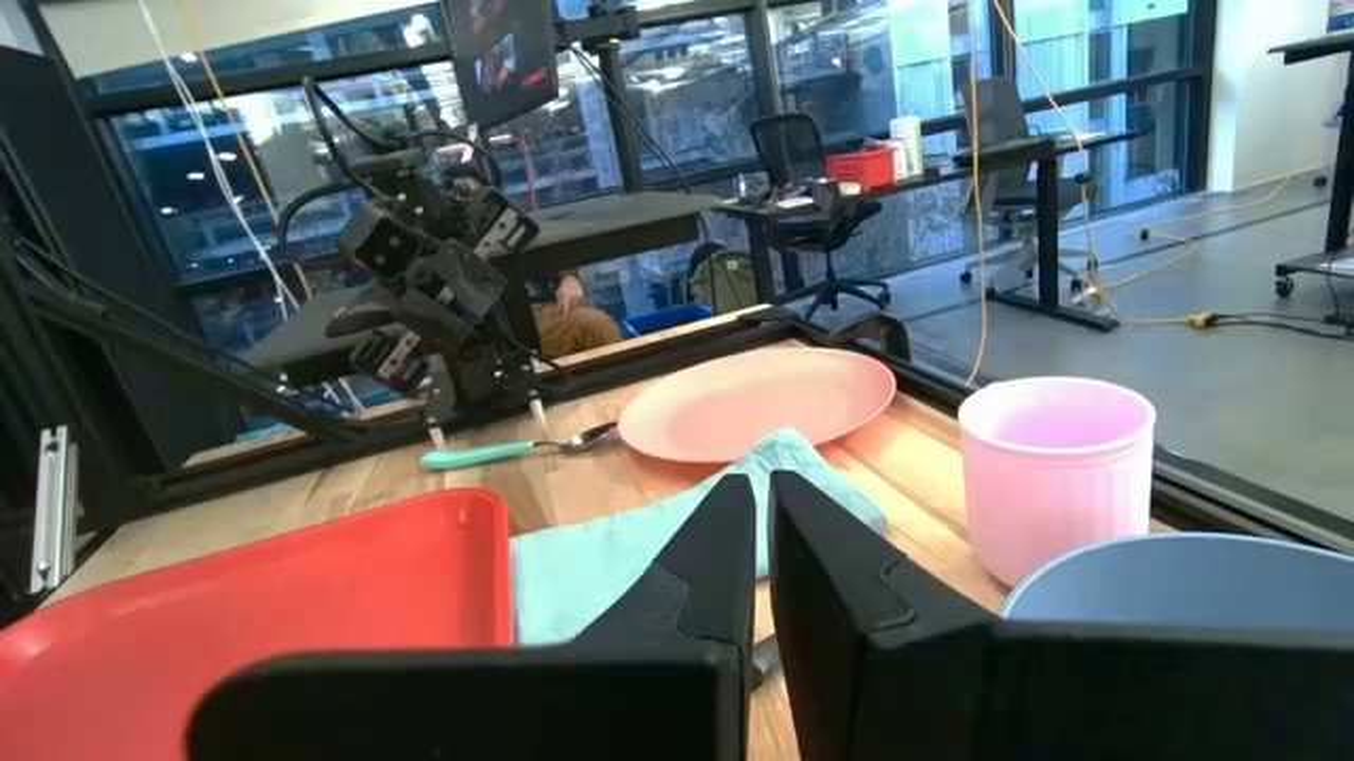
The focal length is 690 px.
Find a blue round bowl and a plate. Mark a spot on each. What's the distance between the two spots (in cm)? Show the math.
Blue round bowl: at (1164, 580), depth ≈ 26.2 cm
Plate: at (699, 419), depth ≈ 64.6 cm
Offset in the image plane ≈ 17.8 cm
Depth offset = 64.6 - 26.2 = 38.4 cm
Total distance = √(offset in the image plane² + depth offset²) = √(17.8² + 38.4²) = 42.3 cm
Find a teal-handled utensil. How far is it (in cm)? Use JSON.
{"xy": [449, 457], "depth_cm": 64.6}
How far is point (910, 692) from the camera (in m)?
0.049
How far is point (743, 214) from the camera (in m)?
2.727
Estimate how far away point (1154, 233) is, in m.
4.070
